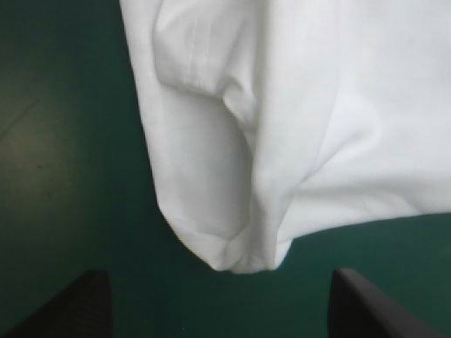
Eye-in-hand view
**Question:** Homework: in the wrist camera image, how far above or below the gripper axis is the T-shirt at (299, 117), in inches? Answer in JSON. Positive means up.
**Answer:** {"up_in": 1.6}

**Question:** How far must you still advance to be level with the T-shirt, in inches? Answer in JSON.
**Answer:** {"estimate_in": 2.3}

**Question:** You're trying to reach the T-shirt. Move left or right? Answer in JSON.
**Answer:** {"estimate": "right"}

